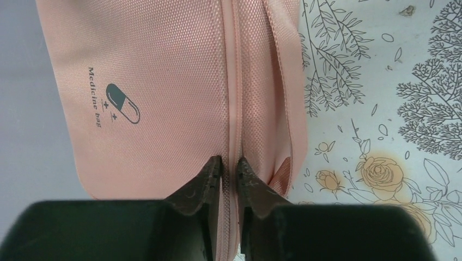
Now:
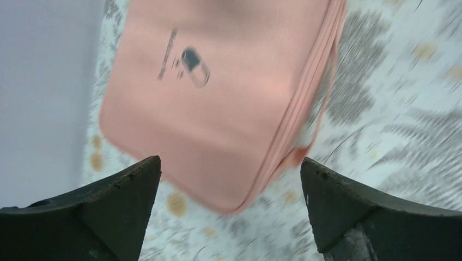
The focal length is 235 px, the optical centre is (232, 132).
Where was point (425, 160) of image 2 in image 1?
out of view
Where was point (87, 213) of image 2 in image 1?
on the gripper
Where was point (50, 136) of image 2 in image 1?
hidden
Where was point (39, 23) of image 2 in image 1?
[46, 117]
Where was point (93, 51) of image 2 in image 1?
hidden
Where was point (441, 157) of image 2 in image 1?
out of view
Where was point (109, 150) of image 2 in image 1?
hidden
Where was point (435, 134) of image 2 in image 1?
out of view
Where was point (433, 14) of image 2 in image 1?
out of view
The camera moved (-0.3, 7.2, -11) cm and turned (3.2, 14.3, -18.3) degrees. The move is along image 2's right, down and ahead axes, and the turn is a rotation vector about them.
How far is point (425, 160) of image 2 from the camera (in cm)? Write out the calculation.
Match in image 1: out of view, so can't triangulate
Depth ≈ 23.1 cm
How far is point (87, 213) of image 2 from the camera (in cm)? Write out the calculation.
Match in image 1: it moves with the camera, so can't triangulate
Depth ≈ 7.6 cm
